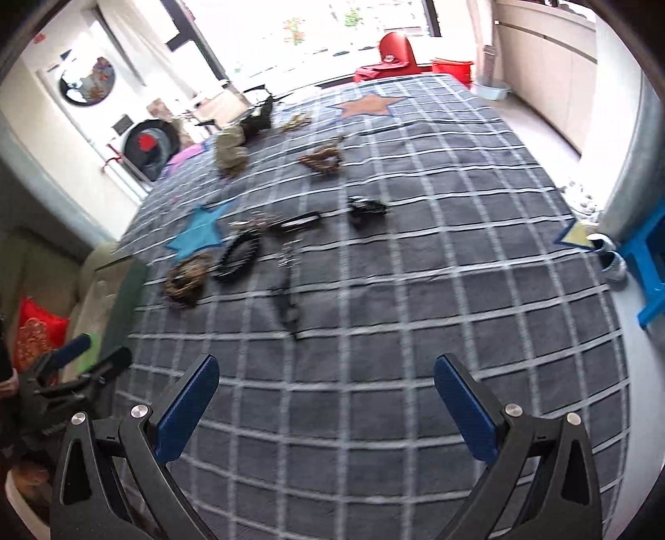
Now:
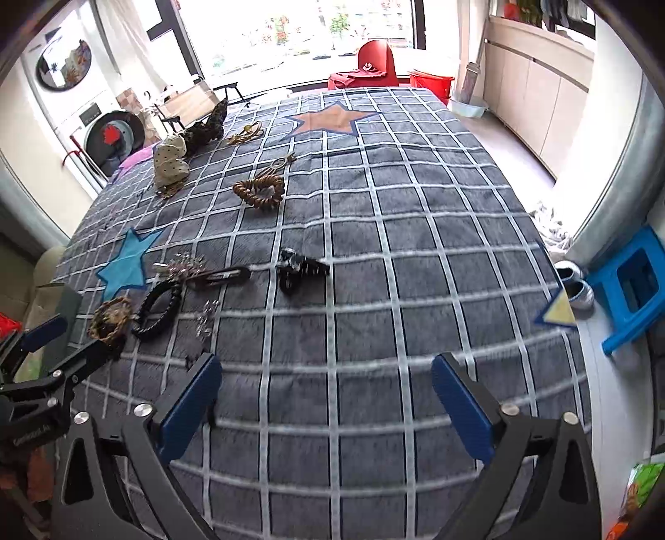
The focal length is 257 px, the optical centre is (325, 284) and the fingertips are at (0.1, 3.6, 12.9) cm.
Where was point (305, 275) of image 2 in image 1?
[371, 214]
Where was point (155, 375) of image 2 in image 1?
[237, 309]
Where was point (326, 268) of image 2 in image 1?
[386, 208]
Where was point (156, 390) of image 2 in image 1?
[238, 321]
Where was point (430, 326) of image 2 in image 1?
[472, 243]
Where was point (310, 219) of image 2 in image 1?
[367, 178]
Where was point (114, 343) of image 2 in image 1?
[190, 293]
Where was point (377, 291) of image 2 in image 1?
[427, 221]
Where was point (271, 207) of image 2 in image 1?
[330, 173]
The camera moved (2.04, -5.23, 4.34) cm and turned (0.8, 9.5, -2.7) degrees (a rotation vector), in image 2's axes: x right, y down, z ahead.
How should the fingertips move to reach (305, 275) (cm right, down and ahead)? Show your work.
In image 1: (371, 214)
Lens distortion: small
With the camera's turn undone = (371, 214) rotated by (-0.8, -9.5, 2.7) degrees = (331, 220)
Parallax in y = 220 - 275 = -55 px
Pixels from centre = 220 - 284 = -64 px
Depth = (focal length × move down - pixels from centre × move ahead) / parallax = (257 × (-5.23) - (-64) × 4.34) / (-55) = (-1344.11 - (-277.76)) / (-55) = -1066.35 / (-55) = 19.4 cm
Right of the camera = (x - centre x) × depth / focal length = (305 - 325) × 19.4 / 257 = -1.5 cm
Down from the camera = (y - centre y) × depth / focal length = (275 - 284) × 19.4 / 257 = -0.7 cm
From the fingertips = (right, down, depth) - fingertips = (-1.5, -0.7, 19.4) - (0.1, 3.6, 12.9) = (-1.6, -4.3, 6.5) cm
Would closing now pinch that exact spot? no
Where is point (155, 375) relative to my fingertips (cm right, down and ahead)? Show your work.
In image 1: (237, 309)
Lens distortion: too large to triangulate
Depth ≈ 16.3 cm
Right of the camera ≈ -13.6 cm
Down from the camera ≈ 7.3 cm
From the fingertips = (right, down, depth) - fingertips = (-13.6, 7.3, 16.3) - (0.1, 3.6, 12.9) = (-13.7, 3.7, 3.4) cm
Would closing now pinch that exact spot? no
